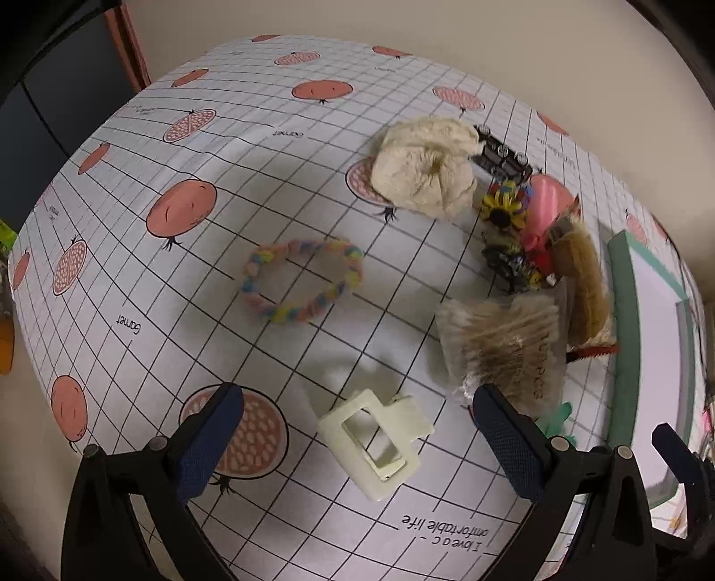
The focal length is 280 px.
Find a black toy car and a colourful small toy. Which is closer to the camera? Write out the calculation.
Black toy car: pixel (500, 160), depth ≈ 19.4 cm
Colourful small toy: pixel (279, 313), depth ≈ 16.2 cm
Depths: 16.2 < 19.4
Closer: colourful small toy
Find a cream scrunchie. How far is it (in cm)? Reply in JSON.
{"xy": [423, 172], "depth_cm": 17.9}
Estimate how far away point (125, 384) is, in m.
0.141
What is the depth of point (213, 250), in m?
0.176
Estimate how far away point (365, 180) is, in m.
0.202
